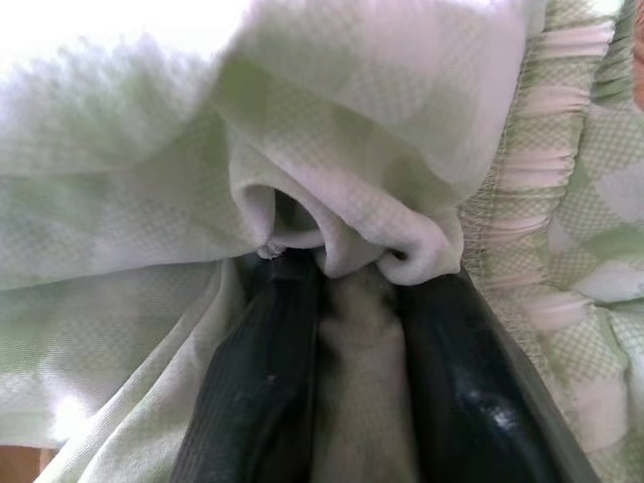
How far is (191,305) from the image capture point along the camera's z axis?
0.275ft

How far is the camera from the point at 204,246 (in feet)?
0.235

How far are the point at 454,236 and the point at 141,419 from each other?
6.2 centimetres

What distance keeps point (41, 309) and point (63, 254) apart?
2.2 centimetres

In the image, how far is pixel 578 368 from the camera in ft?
0.280

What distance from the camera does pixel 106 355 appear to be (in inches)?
3.23

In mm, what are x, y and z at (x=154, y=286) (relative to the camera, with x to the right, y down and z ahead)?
(-35, 10, 84)

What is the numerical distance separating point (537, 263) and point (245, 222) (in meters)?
0.064

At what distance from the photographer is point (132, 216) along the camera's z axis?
0.213 ft

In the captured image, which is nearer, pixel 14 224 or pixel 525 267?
pixel 14 224

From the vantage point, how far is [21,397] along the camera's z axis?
80 millimetres

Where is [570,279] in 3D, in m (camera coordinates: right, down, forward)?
(0.055, 0.009, 0.089)

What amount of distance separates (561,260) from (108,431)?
0.318 ft

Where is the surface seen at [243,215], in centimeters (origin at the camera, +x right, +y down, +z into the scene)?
(-1.3, -0.3, 6.7)

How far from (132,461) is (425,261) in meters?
0.058

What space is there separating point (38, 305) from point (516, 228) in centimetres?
9.9

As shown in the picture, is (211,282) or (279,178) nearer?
(279,178)

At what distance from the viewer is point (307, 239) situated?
0.070 metres

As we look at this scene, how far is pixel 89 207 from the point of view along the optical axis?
2.49 inches

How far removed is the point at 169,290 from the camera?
8.4 cm
